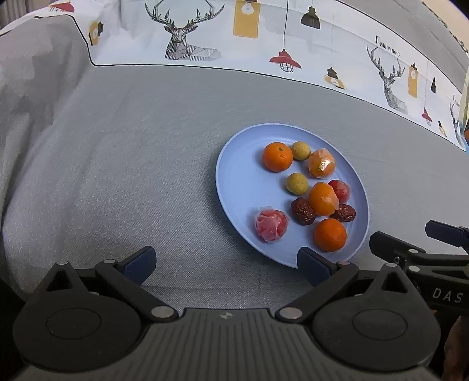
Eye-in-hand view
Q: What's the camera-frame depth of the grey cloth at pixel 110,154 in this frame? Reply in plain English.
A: Around 24.6 centimeters.
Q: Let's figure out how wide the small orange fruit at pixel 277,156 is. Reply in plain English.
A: About 3.7 centimeters, judging by the image.
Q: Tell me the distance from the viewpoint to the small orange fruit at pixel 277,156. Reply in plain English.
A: About 25.1 centimeters.
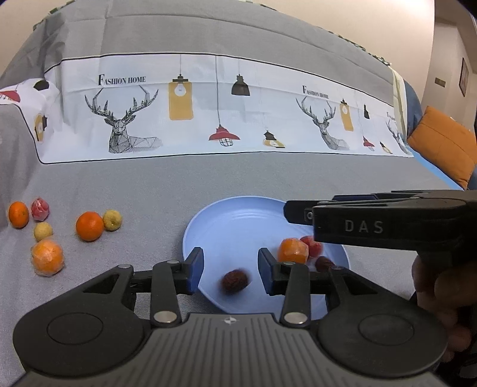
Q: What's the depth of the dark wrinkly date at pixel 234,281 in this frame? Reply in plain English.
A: Around 20.7 centimeters.
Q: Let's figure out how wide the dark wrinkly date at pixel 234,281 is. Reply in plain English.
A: About 2.8 centimeters, judging by the image.
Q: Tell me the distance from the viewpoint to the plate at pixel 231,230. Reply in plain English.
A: About 28.5 centimeters.
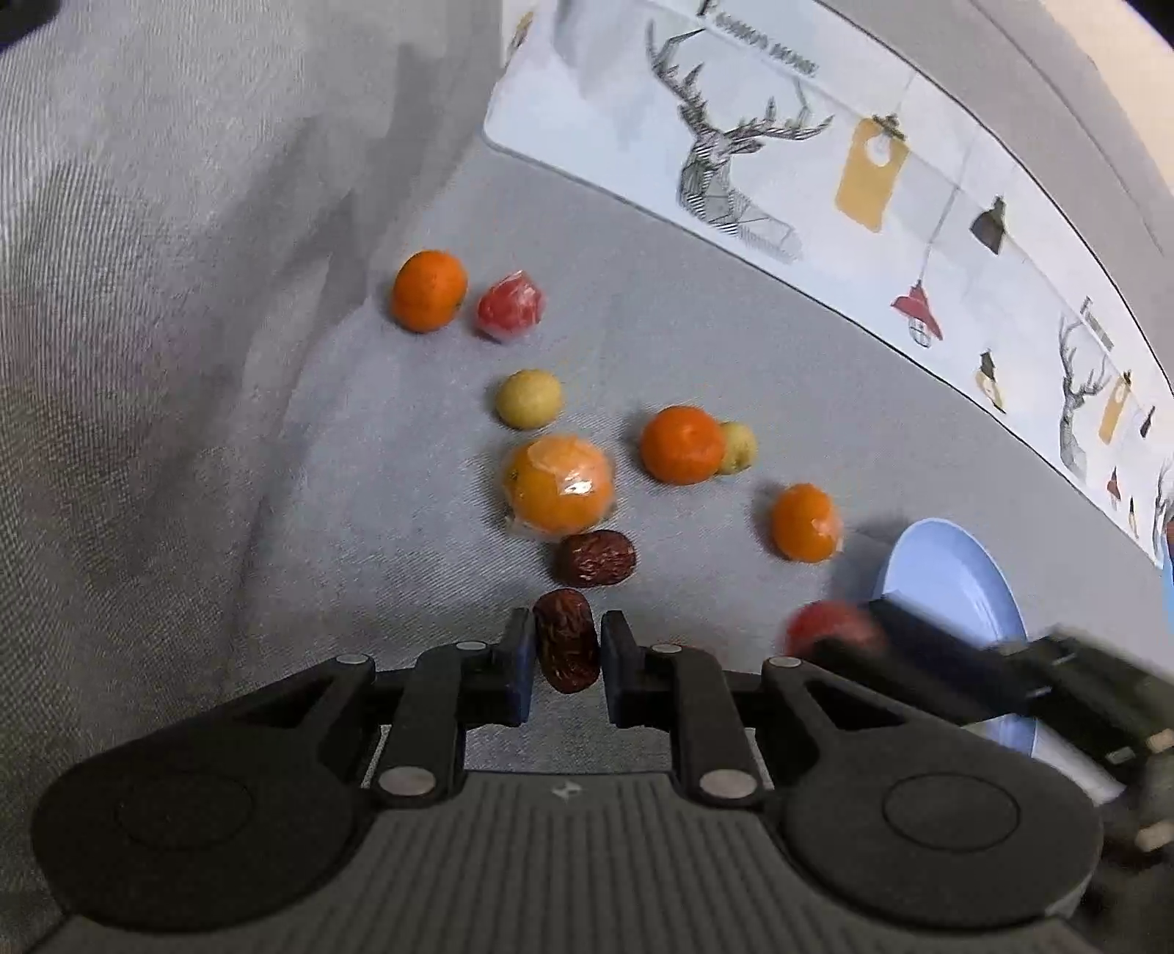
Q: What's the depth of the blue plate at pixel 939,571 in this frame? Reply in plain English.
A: Around 29.5 centimeters.
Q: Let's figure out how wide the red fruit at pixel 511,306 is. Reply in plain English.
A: About 3.3 centimeters, judging by the image.
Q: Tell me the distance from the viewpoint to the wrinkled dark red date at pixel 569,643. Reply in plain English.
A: About 13.9 centimeters.
